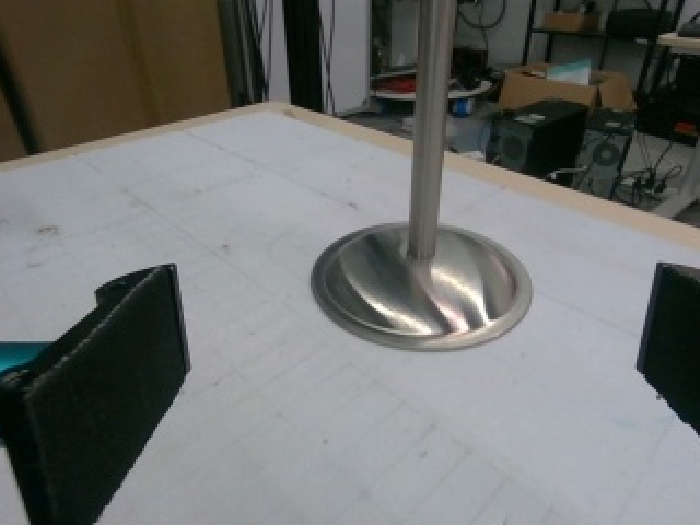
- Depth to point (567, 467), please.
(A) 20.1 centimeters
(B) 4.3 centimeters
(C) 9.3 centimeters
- A
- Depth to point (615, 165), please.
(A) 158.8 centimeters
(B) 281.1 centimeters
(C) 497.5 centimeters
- A
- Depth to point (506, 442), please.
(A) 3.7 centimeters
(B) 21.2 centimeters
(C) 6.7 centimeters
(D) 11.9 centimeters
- B
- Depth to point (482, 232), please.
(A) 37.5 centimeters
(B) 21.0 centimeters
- A
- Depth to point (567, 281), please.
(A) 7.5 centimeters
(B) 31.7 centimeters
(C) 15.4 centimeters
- B
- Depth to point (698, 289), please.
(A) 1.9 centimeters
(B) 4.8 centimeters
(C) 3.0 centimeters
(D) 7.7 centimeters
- D
